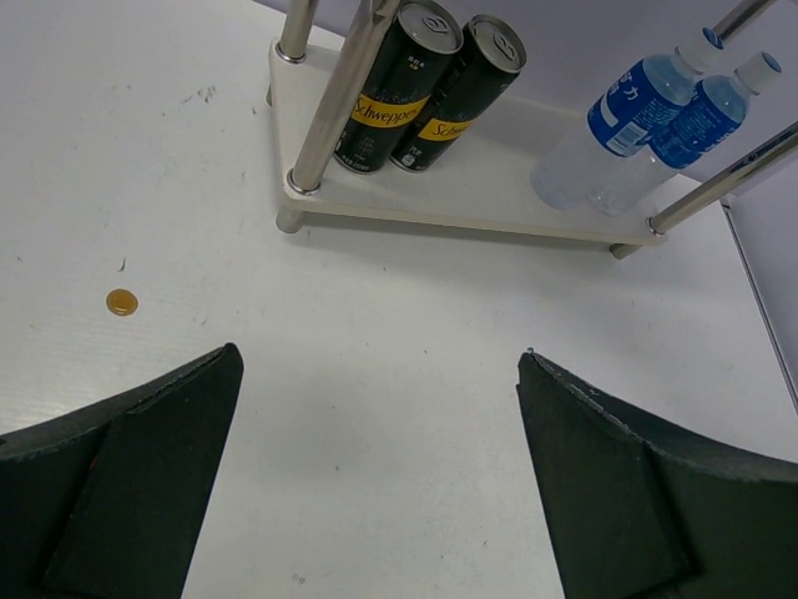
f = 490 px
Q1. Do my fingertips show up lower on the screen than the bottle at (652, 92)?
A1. yes

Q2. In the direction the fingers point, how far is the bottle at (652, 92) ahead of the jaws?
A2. ~33.6 centimeters

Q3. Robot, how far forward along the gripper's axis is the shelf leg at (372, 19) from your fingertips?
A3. ~22.6 centimeters

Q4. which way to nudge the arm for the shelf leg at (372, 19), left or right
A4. left

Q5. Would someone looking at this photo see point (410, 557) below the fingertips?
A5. yes

